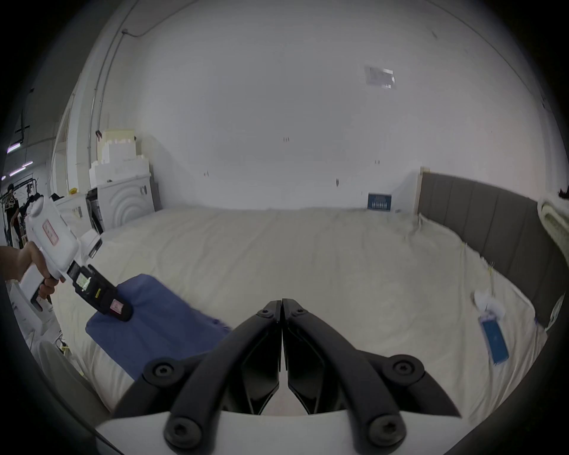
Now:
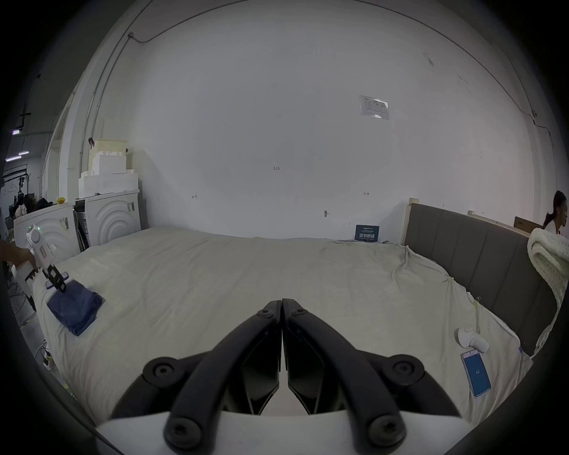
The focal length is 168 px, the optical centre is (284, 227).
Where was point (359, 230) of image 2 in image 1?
[372, 199]
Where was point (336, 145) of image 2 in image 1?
[344, 115]
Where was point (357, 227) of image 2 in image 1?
[370, 196]
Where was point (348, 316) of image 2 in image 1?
[363, 273]
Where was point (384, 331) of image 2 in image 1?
[400, 288]
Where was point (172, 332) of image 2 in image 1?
[186, 294]
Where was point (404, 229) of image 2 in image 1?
[416, 199]
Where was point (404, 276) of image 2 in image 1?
[418, 240]
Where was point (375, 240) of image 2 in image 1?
[388, 209]
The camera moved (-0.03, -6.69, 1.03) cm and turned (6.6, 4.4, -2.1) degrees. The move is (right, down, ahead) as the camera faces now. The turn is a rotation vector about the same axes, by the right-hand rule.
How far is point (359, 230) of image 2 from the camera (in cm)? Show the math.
In image 1: (372, 199)
Lens distortion: too large to triangulate
Depth by eye ≈ 110.0 cm
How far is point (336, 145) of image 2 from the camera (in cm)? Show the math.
In image 1: (344, 115)
Lens distortion: too large to triangulate
Depth by eye ≈ 99.0 cm
